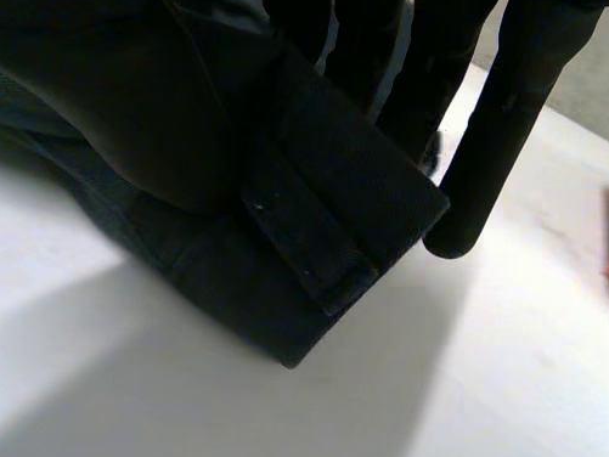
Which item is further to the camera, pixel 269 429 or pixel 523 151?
pixel 523 151

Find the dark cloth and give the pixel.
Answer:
(309, 223)

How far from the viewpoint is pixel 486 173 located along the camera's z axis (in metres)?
0.121

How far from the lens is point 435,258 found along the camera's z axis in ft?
0.630

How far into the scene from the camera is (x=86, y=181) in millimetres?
135

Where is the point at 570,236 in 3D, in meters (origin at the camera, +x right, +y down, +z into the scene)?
(0.148, 0.004, 0.265)

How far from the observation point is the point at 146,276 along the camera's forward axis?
0.421 ft

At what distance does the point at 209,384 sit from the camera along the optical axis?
0.110 metres

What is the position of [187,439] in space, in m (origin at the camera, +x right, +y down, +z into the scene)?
(-0.024, 0.044, 0.098)

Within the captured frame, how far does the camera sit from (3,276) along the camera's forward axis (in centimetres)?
11.1

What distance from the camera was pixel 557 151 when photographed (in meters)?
0.408

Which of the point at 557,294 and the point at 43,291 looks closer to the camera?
the point at 43,291

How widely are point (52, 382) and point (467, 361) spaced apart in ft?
0.385

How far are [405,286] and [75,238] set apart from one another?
107mm

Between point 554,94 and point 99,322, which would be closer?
point 99,322

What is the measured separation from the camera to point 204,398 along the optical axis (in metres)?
0.107

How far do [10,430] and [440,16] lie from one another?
0.131 metres
